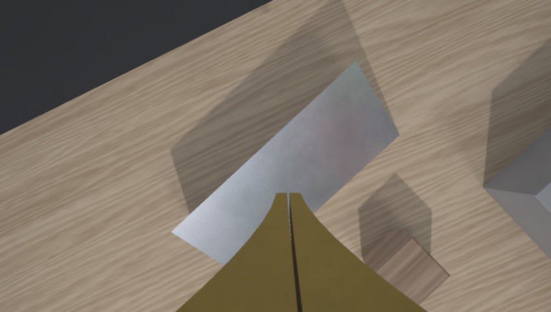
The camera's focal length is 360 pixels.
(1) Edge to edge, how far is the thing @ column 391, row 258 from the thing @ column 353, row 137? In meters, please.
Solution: 0.04
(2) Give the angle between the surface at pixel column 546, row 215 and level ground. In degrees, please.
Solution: 90
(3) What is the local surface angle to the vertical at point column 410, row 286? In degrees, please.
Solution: 90
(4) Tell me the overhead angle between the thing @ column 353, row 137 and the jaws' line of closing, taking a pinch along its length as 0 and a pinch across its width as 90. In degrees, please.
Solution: 42
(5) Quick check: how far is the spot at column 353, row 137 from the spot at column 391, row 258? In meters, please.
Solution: 0.07
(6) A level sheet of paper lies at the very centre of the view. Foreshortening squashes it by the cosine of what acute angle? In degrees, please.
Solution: 3
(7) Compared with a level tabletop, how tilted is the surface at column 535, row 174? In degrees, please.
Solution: 90
